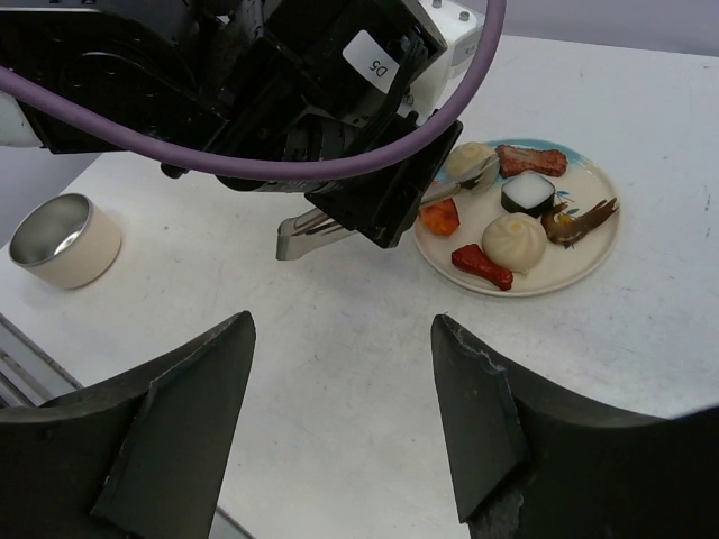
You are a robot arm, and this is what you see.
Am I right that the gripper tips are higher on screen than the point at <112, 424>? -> Yes.
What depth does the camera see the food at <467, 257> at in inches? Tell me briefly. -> The food at <467, 257> sits 16.7 inches from the camera.
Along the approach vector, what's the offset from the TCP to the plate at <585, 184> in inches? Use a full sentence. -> The along-axis distance from the fingertips to the plate works out to 11.4 inches.
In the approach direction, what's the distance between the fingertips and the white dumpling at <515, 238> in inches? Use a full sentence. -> Measured along the approach axis, the fingertips are short of the white dumpling at <515, 238> by 7.9 inches.
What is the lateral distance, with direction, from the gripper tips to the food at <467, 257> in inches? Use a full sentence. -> Measured left/right from the fingertips, the food at <467, 257> sits 4.3 inches right.
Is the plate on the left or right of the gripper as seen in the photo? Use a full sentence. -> Relative to my fingers, the plate is on my right.
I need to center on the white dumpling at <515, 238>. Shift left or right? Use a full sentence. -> Measured against the claw, the white dumpling at <515, 238> lies right.
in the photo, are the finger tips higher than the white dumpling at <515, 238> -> No.
